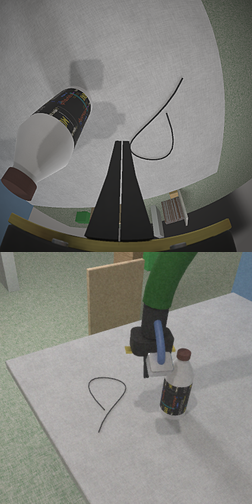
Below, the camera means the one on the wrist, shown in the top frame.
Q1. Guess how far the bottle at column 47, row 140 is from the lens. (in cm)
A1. It's roughly 9 cm from the lens.

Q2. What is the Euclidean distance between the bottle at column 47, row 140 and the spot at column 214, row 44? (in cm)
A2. That's roughly 29 cm.

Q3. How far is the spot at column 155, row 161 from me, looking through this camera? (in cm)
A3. I'd say 30 cm.

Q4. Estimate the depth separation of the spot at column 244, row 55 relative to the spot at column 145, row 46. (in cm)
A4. Depth difference is 73 cm.

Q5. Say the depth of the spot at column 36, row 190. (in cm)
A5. I'd estimate 41 cm.

